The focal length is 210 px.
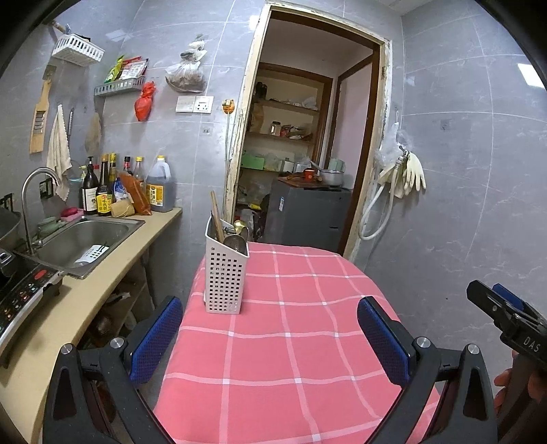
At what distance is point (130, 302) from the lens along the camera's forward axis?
0.772 metres

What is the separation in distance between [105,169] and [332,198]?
1.374 meters

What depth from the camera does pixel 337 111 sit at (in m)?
1.780

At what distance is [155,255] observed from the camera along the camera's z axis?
1.024 m

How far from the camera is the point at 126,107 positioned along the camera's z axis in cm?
70.8

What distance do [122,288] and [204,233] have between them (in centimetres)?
51.4

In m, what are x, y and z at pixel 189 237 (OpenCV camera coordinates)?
(-0.409, -0.004, 1.014)

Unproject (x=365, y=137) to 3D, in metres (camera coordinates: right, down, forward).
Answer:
(0.547, -0.580, 1.025)

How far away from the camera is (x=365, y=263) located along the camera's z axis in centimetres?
118.4

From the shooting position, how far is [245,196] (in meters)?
2.222

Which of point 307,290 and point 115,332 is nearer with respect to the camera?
point 307,290

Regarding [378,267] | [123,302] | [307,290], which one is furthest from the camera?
[378,267]

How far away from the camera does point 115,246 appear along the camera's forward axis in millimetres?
503

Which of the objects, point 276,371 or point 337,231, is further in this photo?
point 337,231

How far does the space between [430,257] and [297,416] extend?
0.825 m

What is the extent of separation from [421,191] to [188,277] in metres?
1.274

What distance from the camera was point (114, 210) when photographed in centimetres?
68.8

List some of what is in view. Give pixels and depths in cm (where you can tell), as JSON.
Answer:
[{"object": "induction cooker", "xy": [24, 301]}, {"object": "gold spoon", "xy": [241, 226], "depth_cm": 42.6}, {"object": "pink checked cloth", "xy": [291, 342], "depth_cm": 34.3}, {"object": "open doorway", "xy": [308, 154], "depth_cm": 216.9}, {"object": "tap", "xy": [24, 206]}, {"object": "steel sink", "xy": [85, 243]}]
